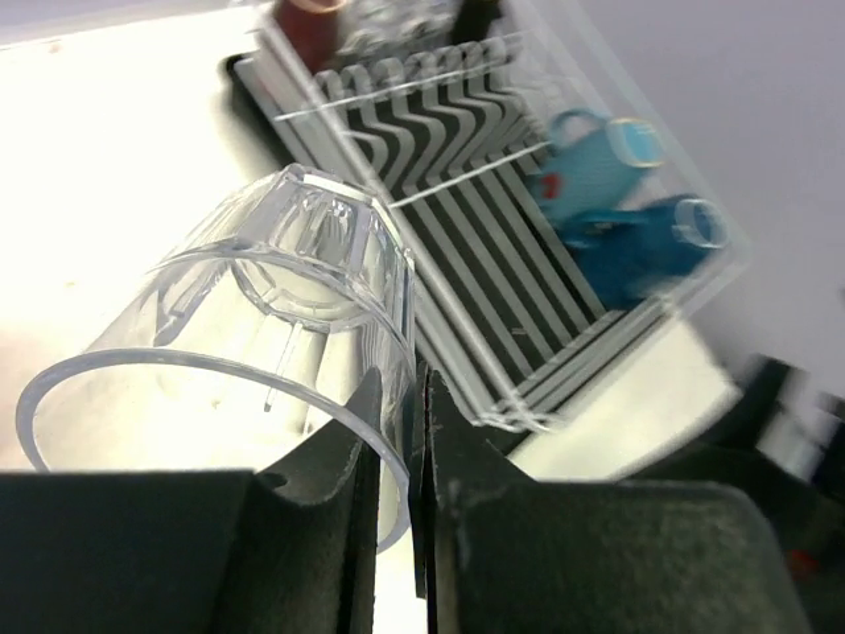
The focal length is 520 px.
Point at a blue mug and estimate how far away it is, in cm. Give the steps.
Location: (590, 172)
Edge pixels: (536, 178), (656, 136)
Apparent size = √((656 - 536)² + (178 - 136)²) = 127 px
Physical size ≈ 11.4 cm
Depth = focal length × physical size / apparent size = 520 × 11.4 / 127 = 46.7 cm
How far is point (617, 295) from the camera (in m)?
0.501
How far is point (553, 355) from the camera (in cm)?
47.9
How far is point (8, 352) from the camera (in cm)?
34.8
